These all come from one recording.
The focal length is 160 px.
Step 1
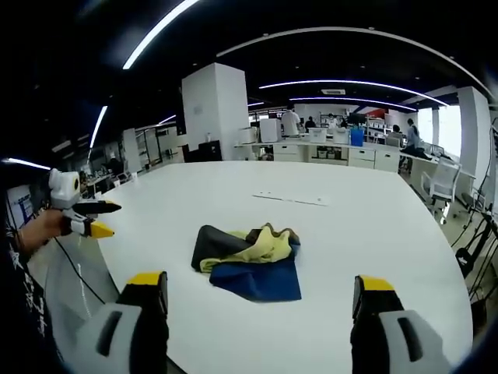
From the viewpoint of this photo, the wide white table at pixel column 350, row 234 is 368mm away.
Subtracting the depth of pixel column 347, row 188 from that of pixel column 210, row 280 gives -352mm.
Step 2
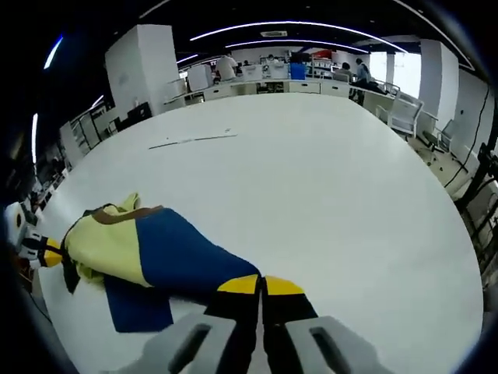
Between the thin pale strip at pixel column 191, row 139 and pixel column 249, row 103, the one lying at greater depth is pixel column 249, row 103.
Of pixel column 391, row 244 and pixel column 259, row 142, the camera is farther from pixel column 259, row 142.
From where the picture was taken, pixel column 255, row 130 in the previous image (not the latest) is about 2637mm away.
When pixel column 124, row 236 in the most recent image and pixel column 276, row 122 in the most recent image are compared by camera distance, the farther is pixel column 276, row 122 in the most recent image.
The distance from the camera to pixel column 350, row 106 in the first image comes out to 4820mm.
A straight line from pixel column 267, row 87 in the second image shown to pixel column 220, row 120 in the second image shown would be 4493mm long.
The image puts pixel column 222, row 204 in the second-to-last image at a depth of 607mm.
